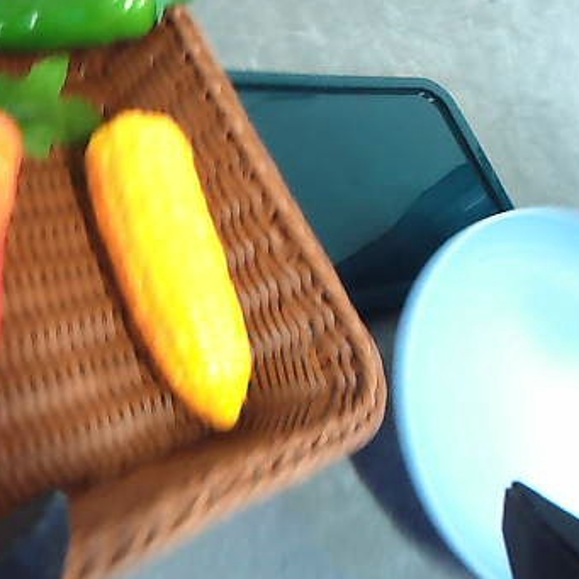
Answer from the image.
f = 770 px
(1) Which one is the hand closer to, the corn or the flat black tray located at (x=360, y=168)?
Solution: The corn.
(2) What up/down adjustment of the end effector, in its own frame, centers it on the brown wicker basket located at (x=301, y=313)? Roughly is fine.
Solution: 4 cm down.
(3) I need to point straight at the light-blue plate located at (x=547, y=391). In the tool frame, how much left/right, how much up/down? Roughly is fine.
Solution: 14 cm right; 12 cm down.
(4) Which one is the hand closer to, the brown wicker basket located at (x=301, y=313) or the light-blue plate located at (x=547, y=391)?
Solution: The brown wicker basket.
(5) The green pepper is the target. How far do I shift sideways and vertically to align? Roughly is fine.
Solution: 12 cm left; 8 cm up.
